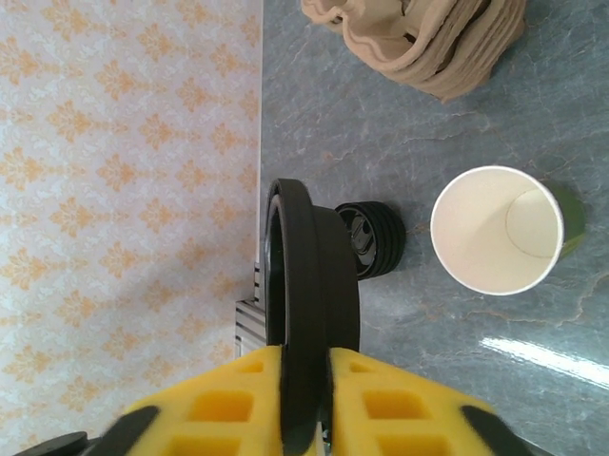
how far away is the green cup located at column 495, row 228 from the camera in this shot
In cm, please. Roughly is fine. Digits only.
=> 34
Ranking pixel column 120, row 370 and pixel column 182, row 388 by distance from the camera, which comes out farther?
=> pixel column 120, row 370
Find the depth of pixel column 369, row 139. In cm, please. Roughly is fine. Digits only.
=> 47
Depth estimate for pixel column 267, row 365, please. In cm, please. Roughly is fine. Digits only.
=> 8
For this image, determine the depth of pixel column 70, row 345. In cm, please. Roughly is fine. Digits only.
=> 57
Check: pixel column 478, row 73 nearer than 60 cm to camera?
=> Yep
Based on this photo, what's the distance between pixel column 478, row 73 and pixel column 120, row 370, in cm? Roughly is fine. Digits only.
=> 67
